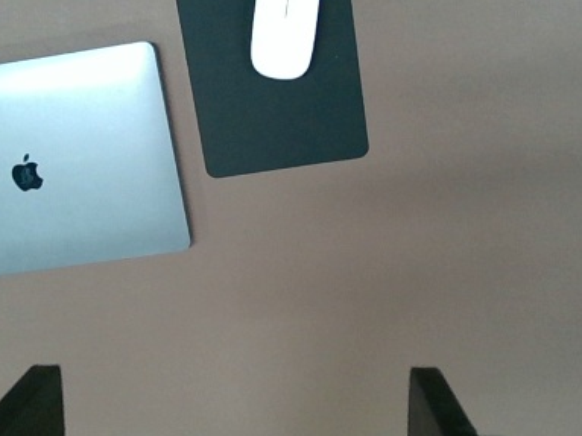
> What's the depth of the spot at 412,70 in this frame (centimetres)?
56.7 cm
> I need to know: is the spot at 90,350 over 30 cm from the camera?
yep
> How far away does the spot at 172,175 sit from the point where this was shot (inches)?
23.0 in
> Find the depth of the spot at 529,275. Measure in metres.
0.633 m
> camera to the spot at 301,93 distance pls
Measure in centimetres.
57.0 cm
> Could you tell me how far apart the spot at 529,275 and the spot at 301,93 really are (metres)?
0.308 m
